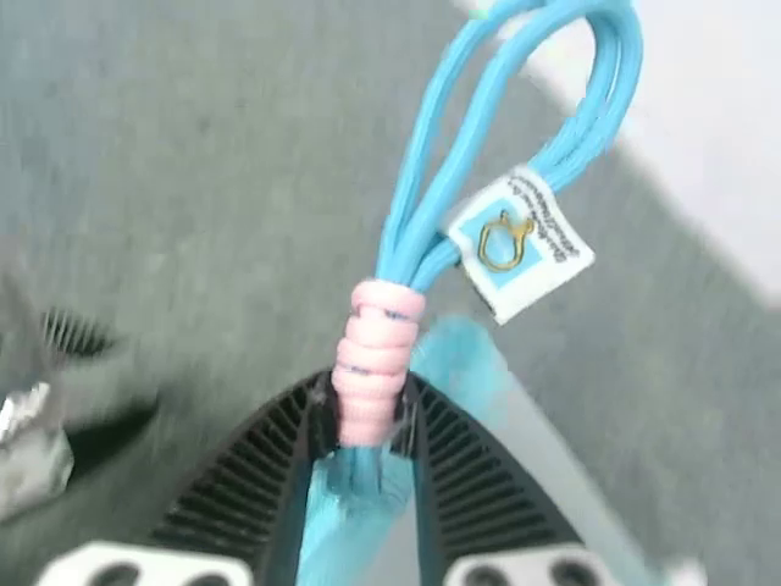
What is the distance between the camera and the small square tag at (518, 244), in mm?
124
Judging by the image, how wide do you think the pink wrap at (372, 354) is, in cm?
1.7
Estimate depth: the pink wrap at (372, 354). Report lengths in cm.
12.2
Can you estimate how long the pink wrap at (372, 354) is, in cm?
3.8
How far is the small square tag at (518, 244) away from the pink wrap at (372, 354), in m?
0.041
